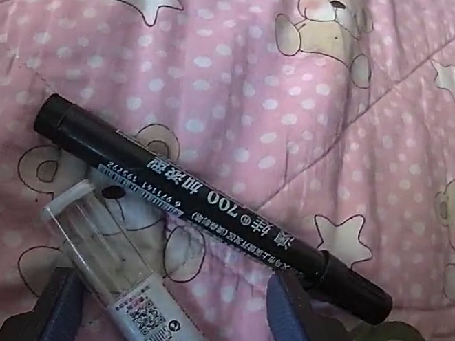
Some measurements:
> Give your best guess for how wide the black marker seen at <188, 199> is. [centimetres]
1.3
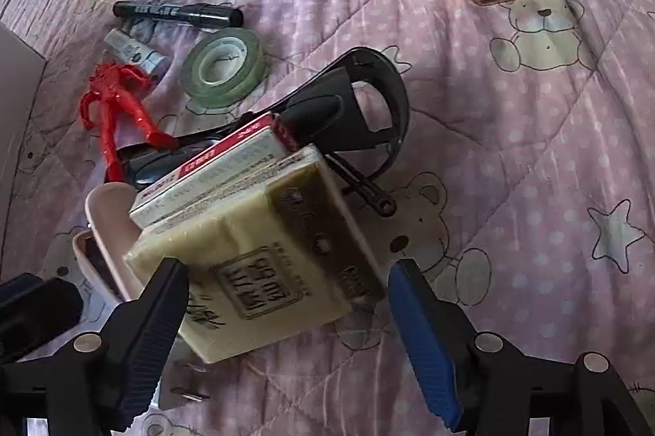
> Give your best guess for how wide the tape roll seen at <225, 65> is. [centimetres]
4.9
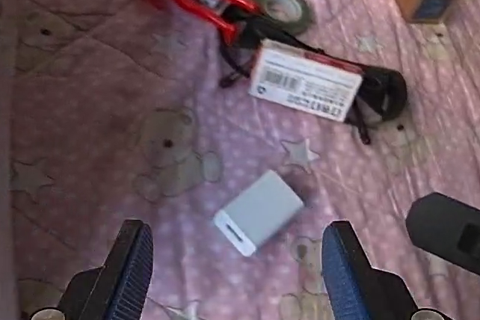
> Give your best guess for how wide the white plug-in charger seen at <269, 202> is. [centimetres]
3.0
